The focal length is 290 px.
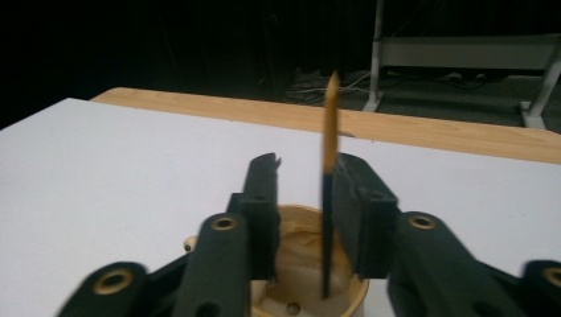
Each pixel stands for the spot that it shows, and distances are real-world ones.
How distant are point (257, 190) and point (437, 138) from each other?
0.351 m

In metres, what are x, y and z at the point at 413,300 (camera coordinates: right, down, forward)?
(0.029, 0.031, 0.062)

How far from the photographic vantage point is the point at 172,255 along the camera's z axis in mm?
248

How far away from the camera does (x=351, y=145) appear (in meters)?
0.341

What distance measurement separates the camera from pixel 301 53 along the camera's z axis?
212.2 cm

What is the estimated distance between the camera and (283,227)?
0.178 metres

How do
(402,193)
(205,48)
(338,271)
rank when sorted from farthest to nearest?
(205,48) → (402,193) → (338,271)

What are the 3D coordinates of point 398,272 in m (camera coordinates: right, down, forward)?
(0.028, 0.027, 0.067)

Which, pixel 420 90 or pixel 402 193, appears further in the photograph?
pixel 420 90

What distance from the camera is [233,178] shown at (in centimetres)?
32.0

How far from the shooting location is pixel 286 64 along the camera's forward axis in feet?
6.205

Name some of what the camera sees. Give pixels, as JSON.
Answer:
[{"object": "upright pencil", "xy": [327, 164]}]

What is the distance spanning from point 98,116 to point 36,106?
0.784 m

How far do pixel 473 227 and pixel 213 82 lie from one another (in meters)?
1.638

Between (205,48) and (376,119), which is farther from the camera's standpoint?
(205,48)

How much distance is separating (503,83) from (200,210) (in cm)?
223.9

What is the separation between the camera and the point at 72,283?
0.779ft

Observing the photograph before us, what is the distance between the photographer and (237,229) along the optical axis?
6.8cm
